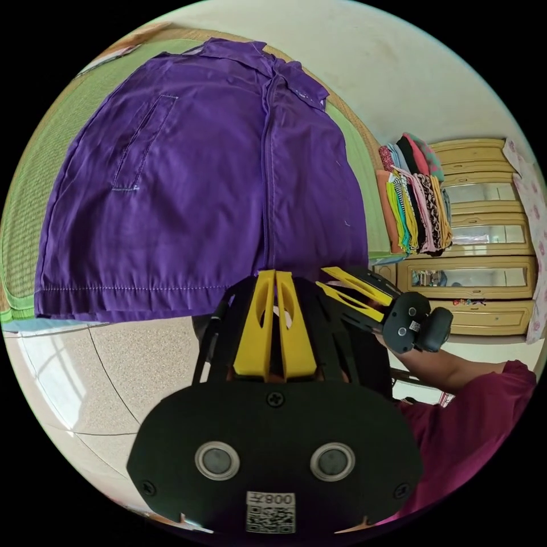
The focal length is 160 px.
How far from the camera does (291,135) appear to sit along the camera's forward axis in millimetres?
288

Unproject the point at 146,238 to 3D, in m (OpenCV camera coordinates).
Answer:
(-0.148, -0.046, 0.144)

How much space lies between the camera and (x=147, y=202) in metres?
0.14

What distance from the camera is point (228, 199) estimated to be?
210mm

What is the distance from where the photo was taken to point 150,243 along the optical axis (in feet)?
0.48

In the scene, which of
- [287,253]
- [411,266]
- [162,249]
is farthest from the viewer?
[411,266]

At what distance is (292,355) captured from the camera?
0.221 feet

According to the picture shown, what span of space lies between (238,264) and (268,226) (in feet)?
0.26

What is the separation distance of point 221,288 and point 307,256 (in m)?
0.18

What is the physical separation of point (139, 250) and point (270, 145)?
11.68 inches

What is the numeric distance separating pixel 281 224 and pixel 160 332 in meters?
0.94

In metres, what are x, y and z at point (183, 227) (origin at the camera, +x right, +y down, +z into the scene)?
(-0.114, -0.062, 0.172)

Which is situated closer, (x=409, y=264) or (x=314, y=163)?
(x=314, y=163)

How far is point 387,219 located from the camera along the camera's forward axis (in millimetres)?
822

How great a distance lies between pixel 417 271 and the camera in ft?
5.38

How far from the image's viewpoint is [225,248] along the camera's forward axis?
206 millimetres

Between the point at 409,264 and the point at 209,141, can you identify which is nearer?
the point at 209,141

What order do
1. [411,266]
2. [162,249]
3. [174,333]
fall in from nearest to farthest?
[162,249] < [174,333] < [411,266]

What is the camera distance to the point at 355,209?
1.466 feet

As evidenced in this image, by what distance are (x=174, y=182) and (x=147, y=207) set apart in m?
0.05

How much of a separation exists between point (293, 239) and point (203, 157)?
0.20m

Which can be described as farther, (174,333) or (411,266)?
(411,266)

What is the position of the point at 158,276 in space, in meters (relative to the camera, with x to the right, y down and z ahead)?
(-0.132, -0.002, 0.153)
